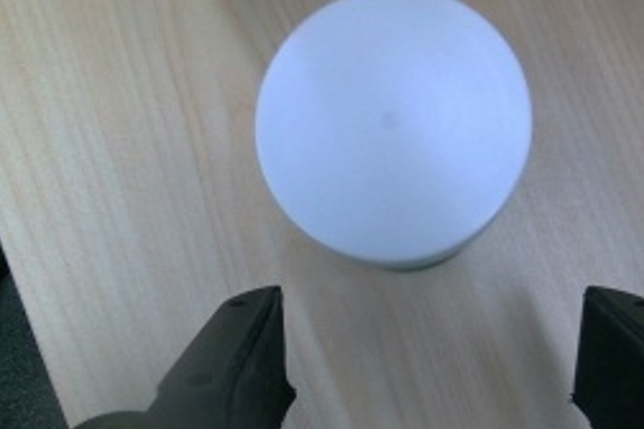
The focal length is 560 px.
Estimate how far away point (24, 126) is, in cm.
14.2
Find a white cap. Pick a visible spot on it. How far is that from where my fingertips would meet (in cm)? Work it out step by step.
Where the fingertips would meet: pixel (426, 325), depth ≈ 11.2 cm
White cap: pixel (392, 113), depth ≈ 8.2 cm
Ahead = object depth - fingertip depth = 8.2 - 11.2 = -3.0 cm
Right of the fingertips ≈ -0.7 cm
Down from the fingertips ≈ -3.3 cm
Straight-line distance = sqrt(ahead^2 + right^2 + down^2) = sqrt((-3.0)^2 + (-0.7)^2 + (-3.3)^2) = 4.5 cm
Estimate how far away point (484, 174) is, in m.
0.08
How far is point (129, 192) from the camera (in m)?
0.14
